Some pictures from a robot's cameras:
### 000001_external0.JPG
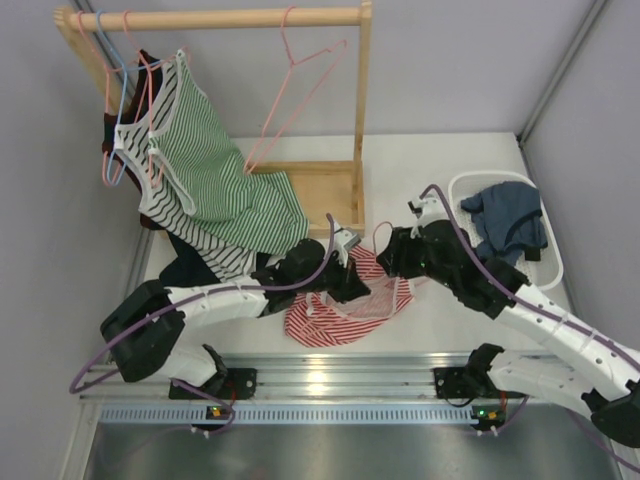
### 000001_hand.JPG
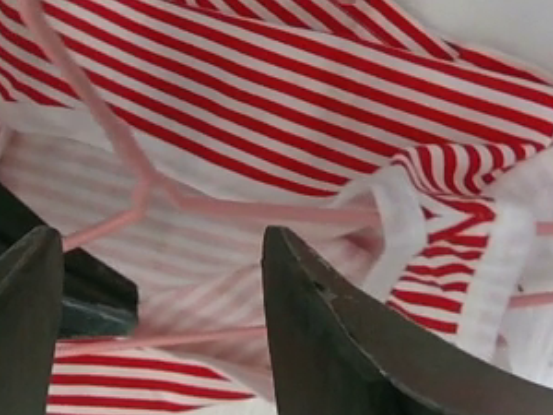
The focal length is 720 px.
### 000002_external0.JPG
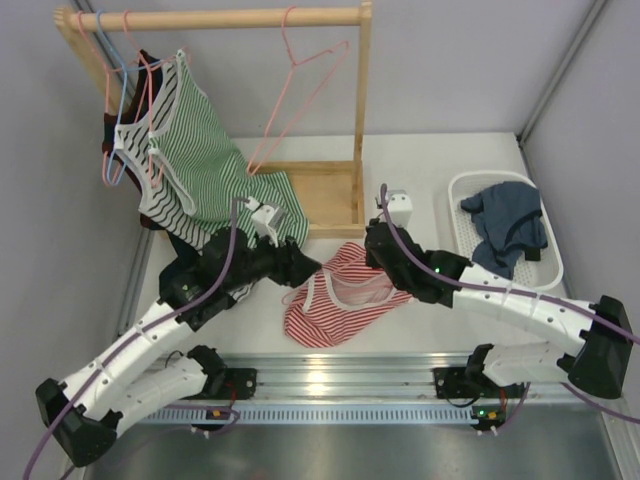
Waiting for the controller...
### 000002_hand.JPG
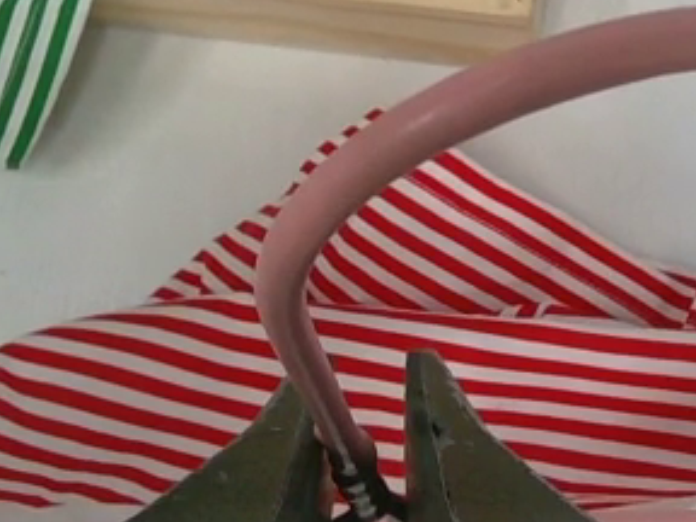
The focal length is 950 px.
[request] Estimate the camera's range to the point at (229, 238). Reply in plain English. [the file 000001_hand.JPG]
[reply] The camera sees the point at (229, 238) at a depth of 298 mm.
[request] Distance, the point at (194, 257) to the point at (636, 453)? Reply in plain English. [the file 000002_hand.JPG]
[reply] The point at (194, 257) and the point at (636, 453) sit about 176 mm from each other.
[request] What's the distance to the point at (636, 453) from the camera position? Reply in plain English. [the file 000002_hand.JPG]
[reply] The point at (636, 453) has a depth from the camera of 261 mm.
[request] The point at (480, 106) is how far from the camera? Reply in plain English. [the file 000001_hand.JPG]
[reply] The depth at the point at (480, 106) is 271 mm.
